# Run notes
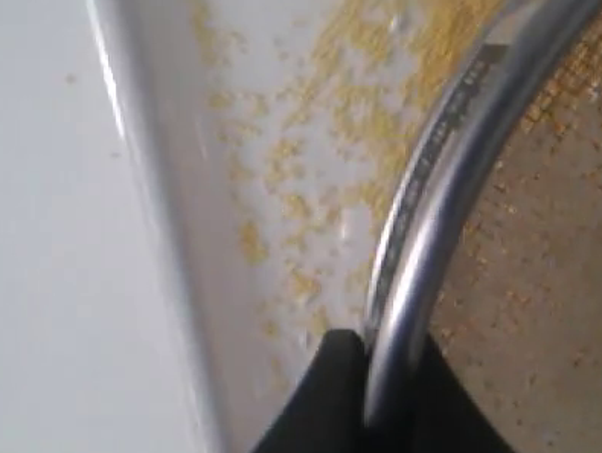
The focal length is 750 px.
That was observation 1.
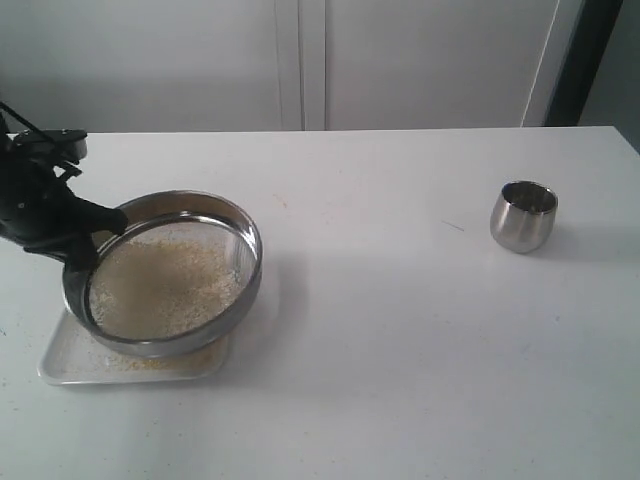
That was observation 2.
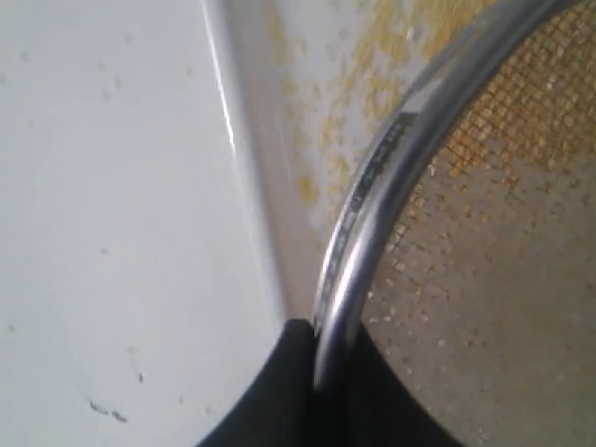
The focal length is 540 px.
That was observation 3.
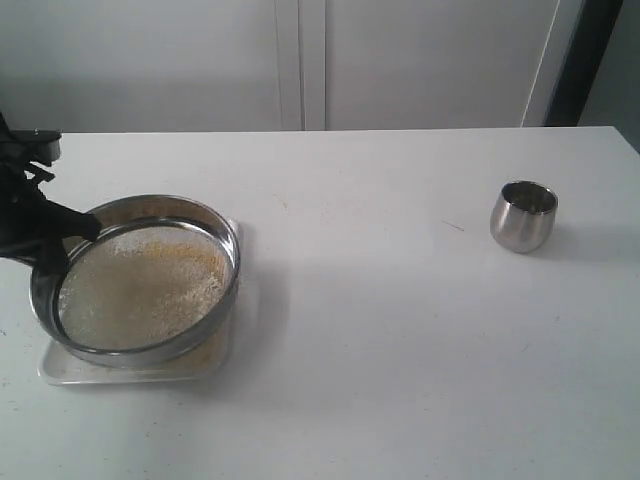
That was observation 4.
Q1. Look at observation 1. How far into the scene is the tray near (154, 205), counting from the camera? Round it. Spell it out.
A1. Seven inches.

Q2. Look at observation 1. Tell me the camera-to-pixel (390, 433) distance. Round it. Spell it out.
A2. Four inches.

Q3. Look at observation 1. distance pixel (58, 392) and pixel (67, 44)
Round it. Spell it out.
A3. Three inches.

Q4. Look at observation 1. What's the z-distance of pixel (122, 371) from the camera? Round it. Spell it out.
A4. Seven inches.

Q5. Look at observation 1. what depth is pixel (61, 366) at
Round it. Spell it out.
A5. Seven inches.

